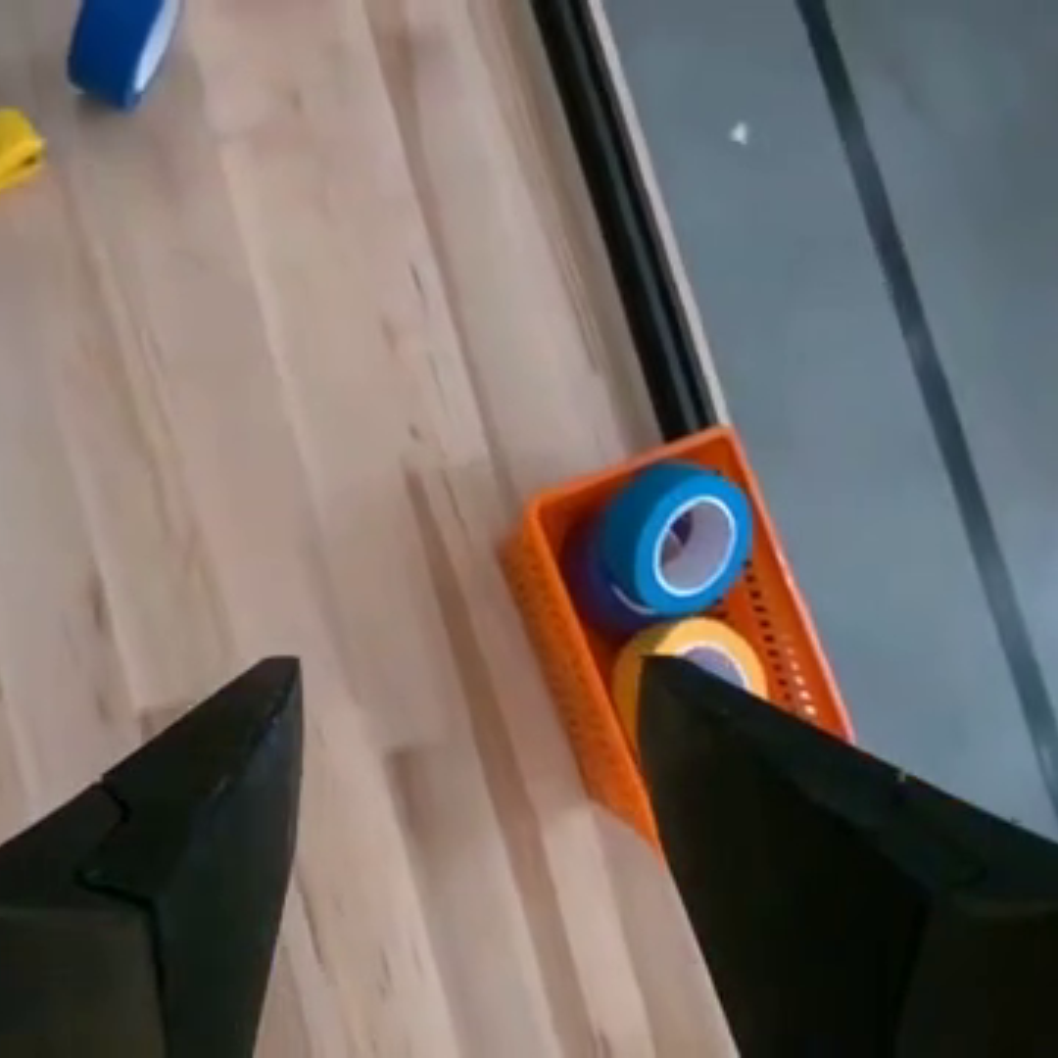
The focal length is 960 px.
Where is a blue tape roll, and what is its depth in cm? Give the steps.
Position in the image: (674, 533)
Endpoints: (624, 590), (730, 484)
Size in pixels = sqrt((730 - 624)^2 + (590 - 484)^2) = 150 px
Actual size ≈ 6.2 cm
Distance from the camera = focal length * actual size / size in pixels = 960 * 6.2 / 150 = 39.7 cm
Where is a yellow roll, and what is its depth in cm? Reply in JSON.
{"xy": [700, 630], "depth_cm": 39.8}
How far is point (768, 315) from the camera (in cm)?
163.3
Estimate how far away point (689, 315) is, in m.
0.476
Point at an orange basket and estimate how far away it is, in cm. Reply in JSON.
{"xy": [765, 612], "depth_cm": 42.4}
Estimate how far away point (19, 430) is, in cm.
36.6
